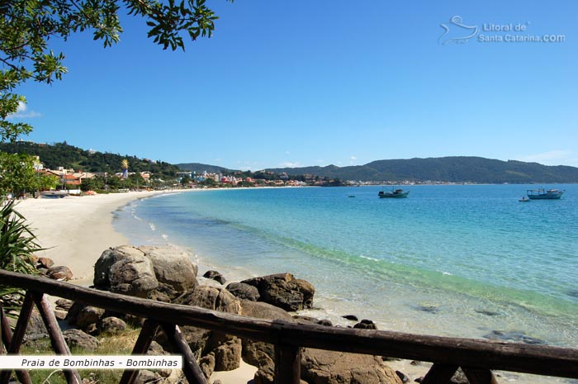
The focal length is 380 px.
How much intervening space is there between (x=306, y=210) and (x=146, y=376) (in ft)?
182

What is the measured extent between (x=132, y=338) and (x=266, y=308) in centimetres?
273

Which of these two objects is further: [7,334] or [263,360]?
[263,360]

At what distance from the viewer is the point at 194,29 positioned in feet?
12.0

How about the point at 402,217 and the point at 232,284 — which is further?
the point at 402,217

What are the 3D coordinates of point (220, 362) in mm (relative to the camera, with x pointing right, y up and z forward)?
(-1170, -2901, 6434)

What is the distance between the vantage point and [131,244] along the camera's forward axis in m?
21.7

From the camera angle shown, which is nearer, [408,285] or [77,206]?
[408,285]

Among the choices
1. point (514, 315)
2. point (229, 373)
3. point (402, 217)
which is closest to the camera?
point (229, 373)

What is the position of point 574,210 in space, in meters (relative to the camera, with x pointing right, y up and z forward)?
(44.42, -2.83, 59.03)

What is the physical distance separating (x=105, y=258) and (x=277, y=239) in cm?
1715

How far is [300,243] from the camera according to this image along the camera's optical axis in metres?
24.7

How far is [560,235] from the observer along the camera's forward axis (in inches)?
1135

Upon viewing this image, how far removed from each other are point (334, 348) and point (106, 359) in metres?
2.14

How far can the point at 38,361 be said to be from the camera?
323 centimetres

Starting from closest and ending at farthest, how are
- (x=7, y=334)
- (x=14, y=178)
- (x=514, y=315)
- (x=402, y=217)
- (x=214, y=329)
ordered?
1. (x=214, y=329)
2. (x=7, y=334)
3. (x=14, y=178)
4. (x=514, y=315)
5. (x=402, y=217)

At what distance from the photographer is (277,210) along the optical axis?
59.1m

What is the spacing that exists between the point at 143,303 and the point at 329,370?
396cm

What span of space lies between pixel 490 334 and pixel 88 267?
45.2 ft

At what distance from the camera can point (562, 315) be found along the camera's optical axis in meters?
10.7

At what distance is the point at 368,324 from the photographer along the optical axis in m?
8.42

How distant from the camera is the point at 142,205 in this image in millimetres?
66312

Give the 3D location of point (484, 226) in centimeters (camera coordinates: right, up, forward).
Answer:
(1803, -320, 3500)
